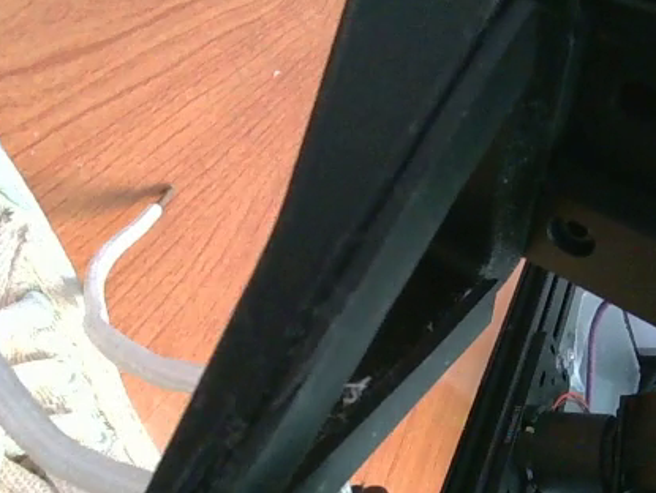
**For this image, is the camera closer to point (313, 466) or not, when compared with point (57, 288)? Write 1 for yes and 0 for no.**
1

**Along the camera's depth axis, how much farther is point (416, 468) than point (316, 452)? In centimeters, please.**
About 28.3 cm.

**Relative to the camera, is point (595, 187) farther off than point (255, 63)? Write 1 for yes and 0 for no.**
0

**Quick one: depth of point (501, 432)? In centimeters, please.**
About 43.2 cm.

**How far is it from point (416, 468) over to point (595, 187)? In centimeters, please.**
About 29.5 cm.

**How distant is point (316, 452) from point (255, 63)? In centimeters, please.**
About 24.3 cm.

